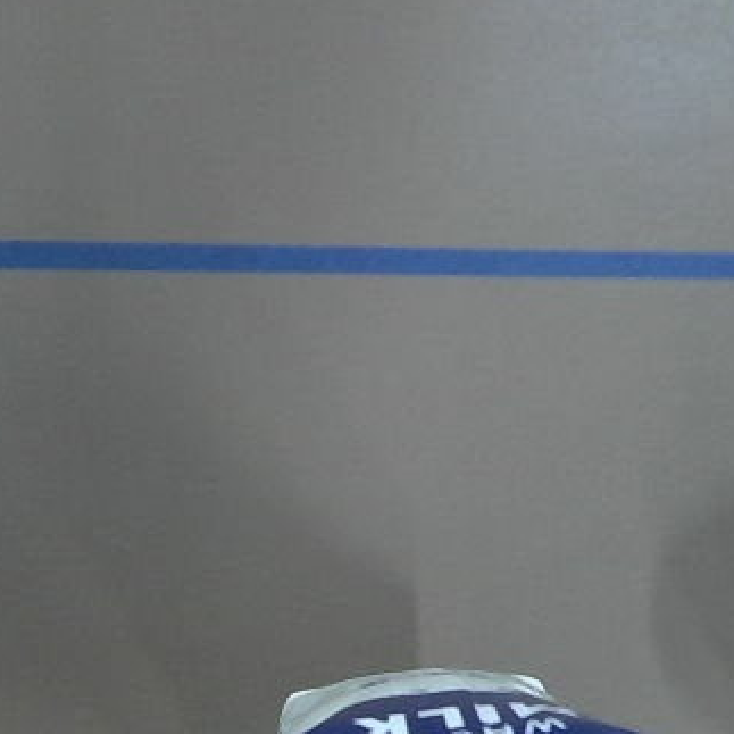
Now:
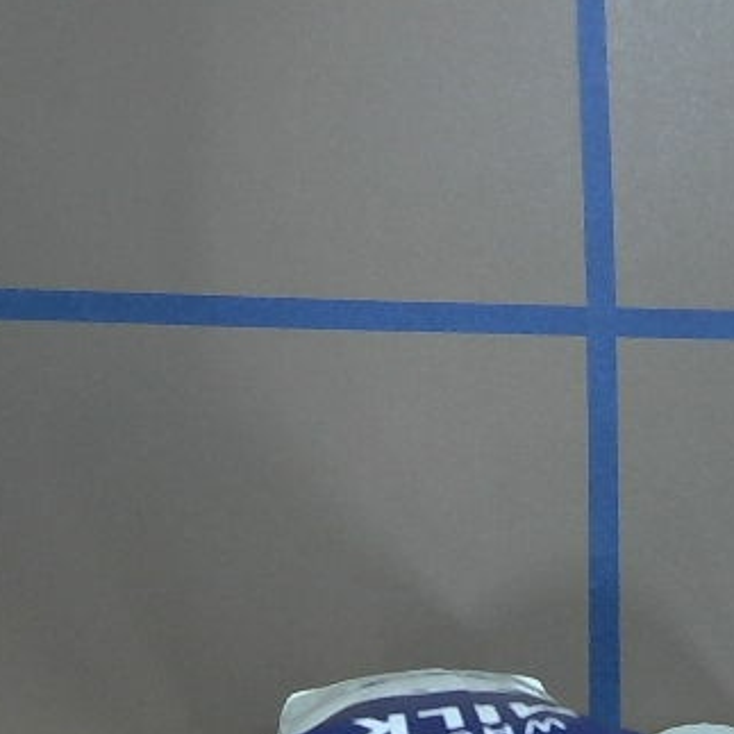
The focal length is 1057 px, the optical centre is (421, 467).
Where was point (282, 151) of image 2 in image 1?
[493, 111]
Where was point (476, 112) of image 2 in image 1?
[663, 75]
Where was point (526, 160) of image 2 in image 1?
[708, 118]
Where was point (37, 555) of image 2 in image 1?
[288, 473]
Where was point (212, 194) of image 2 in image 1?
[432, 150]
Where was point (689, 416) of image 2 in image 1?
out of view
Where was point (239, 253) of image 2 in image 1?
[457, 203]
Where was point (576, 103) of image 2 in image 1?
out of view
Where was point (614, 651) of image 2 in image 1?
out of view
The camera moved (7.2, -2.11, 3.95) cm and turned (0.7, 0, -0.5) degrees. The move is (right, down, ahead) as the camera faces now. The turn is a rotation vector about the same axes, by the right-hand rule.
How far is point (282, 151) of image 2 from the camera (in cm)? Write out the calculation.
Same point in image 1: (493, 111)
Lens distortion: small
With the camera's turn undone = (493, 111) rotated by (-0.7, 0, 0.5) degrees = (496, 126)
Parallax in x = 496 - 282 = 214 px
Pixels from centre = 496 - 421 = 75 px
Depth = (focal length * move right - pixels from centre * move ahead) / parallax = (1057 * 7.2 - 75 * 3.95) / 214 = (7610.4 - 296.25) / 214 = 7314.15 / 214 = 34.2 cm
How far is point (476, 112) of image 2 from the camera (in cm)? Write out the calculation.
Same point in image 1: (663, 75)
Lens distortion: small
With the camera's turn undone = (663, 75) rotated by (-0.7, 0, 0.5) degrees = (665, 92)
Parallax in x = 665 - 476 = 189 px
Pixels from centre = 665 - 421 = 244 px
Depth = (focal length * move right - pixels from centre * move ahead) / parallax = (1057 * 7.2 - 244 * 3.95) / 189 = (7610.4 - 963.8) / 189 = 6646.6 / 189 = 35.2 cm
